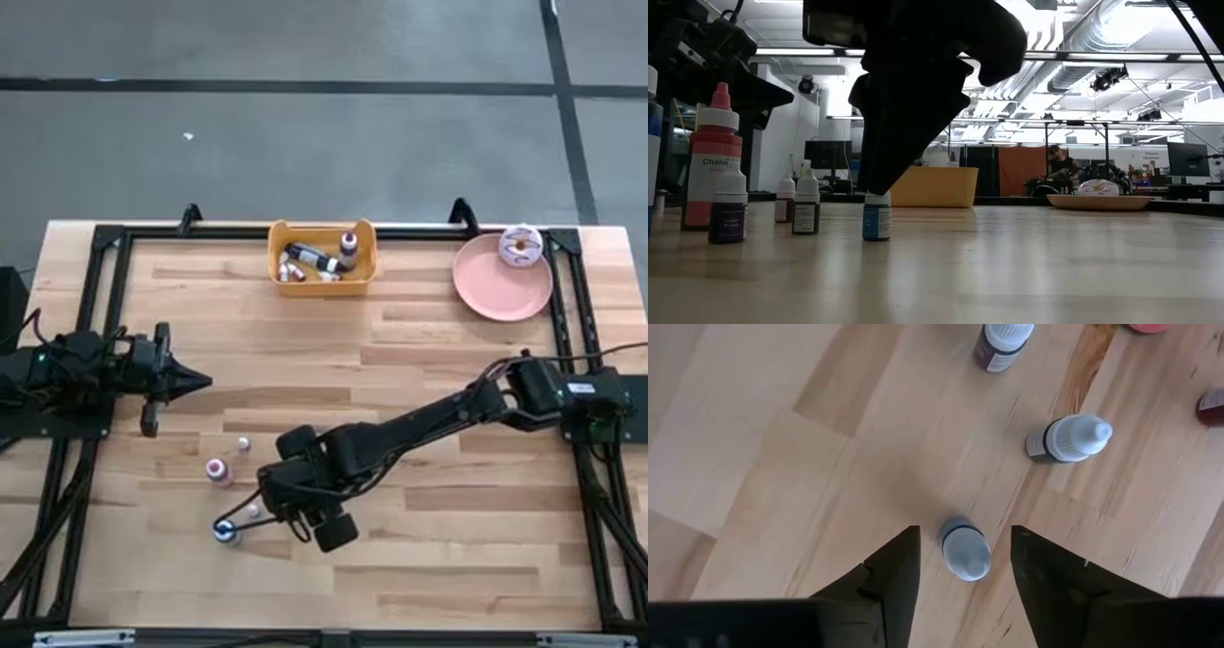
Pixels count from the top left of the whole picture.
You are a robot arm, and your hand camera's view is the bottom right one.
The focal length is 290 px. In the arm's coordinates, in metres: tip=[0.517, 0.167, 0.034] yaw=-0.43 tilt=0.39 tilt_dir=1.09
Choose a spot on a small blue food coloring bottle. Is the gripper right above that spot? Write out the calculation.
Small blue food coloring bottle: pixel (965, 548)
Where the gripper would land: (968, 536)
Gap right in the picture ~ -0.002 m
Gap up in the picture ~ -0.003 m
Picture right, in the arm's axes = (cos(yaw), sin(yaw)) = (cos(-0.43), sin(-0.43)) = (0.909, -0.417)
Picture up, in the arm's axes = (-sin(yaw), cos(yaw)) = (0.417, 0.909)
Move = gap right * picture right + gap up * picture up = -0.002 * (0.909, -0.417) + (-0.003) * (0.417, 0.909) = (-0.003, -0.002) m
Goal = tip + move = (0.517, 0.167) + (-0.003, -0.002) = (0.514, 0.165) m
Length of the move = sqrt((-0.003)**2 + (-0.002)**2) = 0.004 m
Lined up (within 0.02 m)? 0.004 < 0.02, so yes
